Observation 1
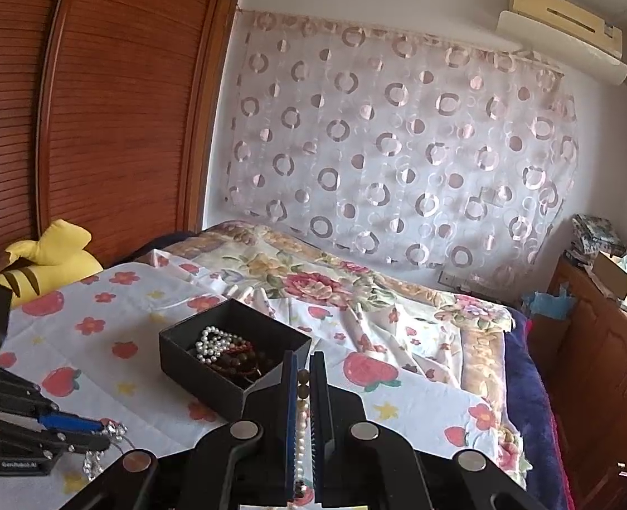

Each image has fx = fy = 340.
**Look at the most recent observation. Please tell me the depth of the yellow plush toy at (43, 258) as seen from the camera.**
0.636 metres

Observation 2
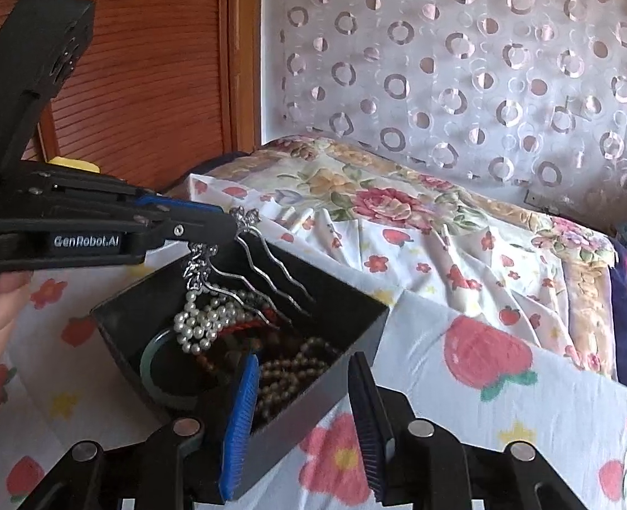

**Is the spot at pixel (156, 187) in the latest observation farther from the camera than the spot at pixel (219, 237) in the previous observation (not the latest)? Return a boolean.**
False

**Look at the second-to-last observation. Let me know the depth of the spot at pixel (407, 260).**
2.144 metres

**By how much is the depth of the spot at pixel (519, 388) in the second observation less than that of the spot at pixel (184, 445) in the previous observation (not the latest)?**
0.072 metres

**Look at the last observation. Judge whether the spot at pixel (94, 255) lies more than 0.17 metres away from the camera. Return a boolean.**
False

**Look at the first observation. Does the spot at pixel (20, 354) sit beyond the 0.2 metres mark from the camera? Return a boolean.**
True

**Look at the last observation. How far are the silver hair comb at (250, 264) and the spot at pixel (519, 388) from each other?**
0.216 metres

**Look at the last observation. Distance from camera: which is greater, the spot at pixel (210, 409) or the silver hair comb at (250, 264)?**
The silver hair comb at (250, 264)

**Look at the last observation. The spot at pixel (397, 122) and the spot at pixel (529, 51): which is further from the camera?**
The spot at pixel (397, 122)

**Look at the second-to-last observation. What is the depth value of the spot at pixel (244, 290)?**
1.101 metres

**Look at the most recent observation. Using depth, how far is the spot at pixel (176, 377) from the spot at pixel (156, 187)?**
0.987 metres

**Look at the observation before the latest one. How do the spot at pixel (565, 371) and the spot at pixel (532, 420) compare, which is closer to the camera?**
The spot at pixel (532, 420)

